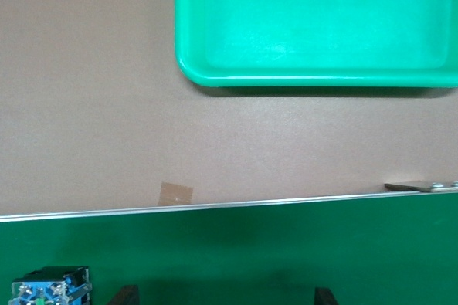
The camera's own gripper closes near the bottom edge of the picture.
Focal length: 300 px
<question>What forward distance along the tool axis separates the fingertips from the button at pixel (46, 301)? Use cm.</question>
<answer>2.3 cm</answer>
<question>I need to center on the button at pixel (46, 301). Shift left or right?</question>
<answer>left</answer>
